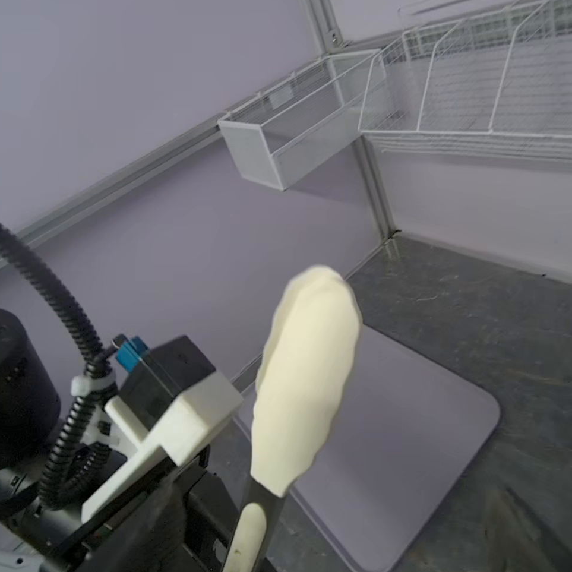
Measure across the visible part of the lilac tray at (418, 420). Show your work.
Actual span: about 27.6 cm
Edge pixels: (335, 549), (437, 364)
Span in the image = sqrt((437 - 335)^2 + (549 - 364)^2) = 211 px
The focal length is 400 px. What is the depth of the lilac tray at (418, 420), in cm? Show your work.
Distance from the camera = focal length * actual span / span in the image = 400 * 27.6 / 211 = 52.3 cm
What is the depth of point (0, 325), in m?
0.199
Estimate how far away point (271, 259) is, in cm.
81.7
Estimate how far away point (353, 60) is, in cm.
71.8
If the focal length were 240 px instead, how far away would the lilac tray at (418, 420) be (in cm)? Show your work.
Distance from the camera = focal length * actual span / span in the image = 240 * 27.6 / 211 = 31.4 cm
